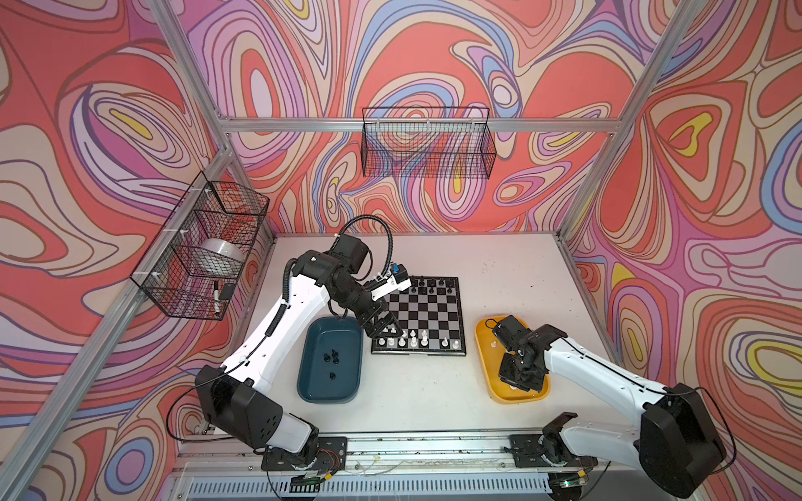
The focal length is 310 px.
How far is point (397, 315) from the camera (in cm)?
98.0
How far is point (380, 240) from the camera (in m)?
1.273
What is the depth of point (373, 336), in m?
0.624
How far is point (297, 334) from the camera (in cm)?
48.6
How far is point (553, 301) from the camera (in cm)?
104.6
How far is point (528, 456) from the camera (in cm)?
73.3
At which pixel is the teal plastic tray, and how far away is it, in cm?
(329, 370), 88.7 cm
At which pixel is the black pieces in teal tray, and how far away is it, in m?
(334, 358), 0.890 m
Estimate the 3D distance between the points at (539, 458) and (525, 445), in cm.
3.8
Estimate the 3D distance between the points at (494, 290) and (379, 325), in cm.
57.9
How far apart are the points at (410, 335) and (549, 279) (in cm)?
56.1
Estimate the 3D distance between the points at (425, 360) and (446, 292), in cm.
24.7
